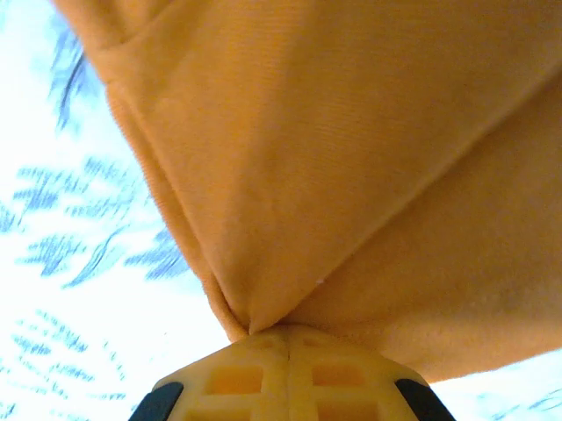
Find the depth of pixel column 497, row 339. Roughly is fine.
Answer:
8 cm
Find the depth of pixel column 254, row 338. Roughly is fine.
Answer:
8 cm
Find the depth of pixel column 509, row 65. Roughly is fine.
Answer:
6 cm
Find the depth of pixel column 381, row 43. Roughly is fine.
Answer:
6 cm
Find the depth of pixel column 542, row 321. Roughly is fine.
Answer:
8 cm
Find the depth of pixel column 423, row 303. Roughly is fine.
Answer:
8 cm
